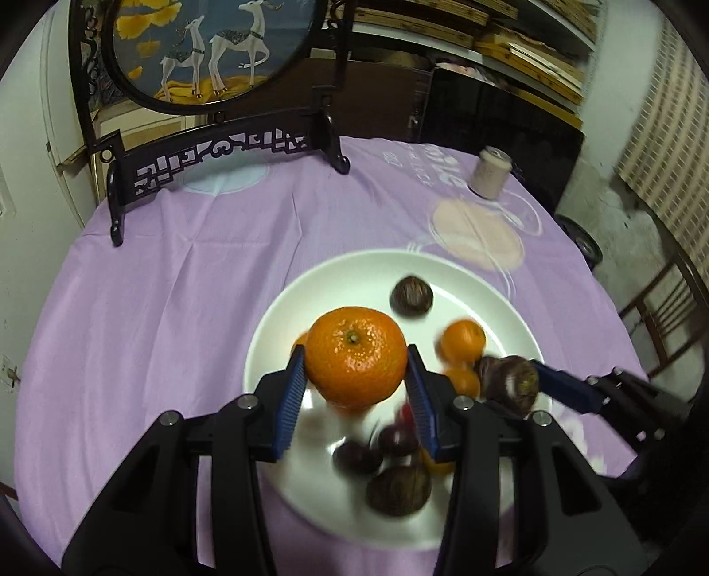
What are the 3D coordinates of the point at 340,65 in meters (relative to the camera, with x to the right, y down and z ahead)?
(-0.022, -0.345, 0.335)

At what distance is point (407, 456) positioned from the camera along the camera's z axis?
15.4 centimetres

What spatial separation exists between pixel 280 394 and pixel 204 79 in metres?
0.390

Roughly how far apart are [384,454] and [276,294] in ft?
0.561

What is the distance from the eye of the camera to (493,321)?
24.9 centimetres

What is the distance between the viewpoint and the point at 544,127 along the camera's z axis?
0.933 m

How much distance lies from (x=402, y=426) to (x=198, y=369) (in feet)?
0.550

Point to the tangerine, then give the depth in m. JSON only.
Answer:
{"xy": [356, 355], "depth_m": 0.100}

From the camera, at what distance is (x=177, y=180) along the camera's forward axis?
343 mm

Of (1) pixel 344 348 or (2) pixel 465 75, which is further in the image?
(2) pixel 465 75

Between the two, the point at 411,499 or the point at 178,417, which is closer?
the point at 178,417

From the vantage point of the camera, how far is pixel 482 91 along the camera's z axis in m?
0.828

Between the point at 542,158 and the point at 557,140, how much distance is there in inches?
5.86

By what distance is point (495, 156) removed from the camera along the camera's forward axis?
40.6 cm

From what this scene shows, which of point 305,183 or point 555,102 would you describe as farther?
point 555,102

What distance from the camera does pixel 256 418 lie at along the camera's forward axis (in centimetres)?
7.1

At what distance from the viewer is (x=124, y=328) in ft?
0.653

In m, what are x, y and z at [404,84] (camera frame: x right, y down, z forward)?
(0.203, -0.797, 0.880)
